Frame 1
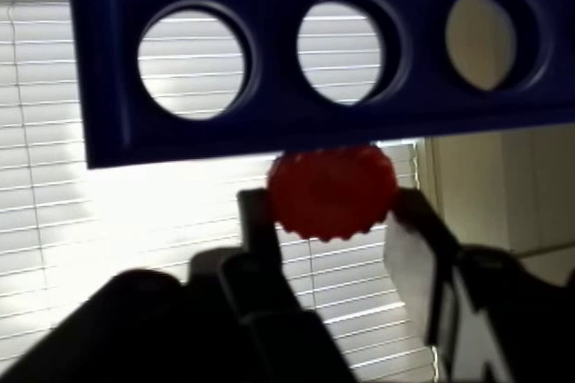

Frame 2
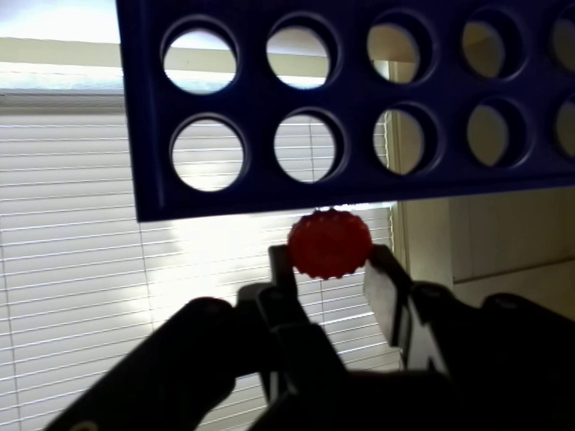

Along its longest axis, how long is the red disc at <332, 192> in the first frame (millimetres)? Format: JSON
{"answer_mm": 31}
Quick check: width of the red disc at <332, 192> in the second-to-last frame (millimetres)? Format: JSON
{"answer_mm": 21}
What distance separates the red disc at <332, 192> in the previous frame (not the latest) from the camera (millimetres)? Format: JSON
{"answer_mm": 157}
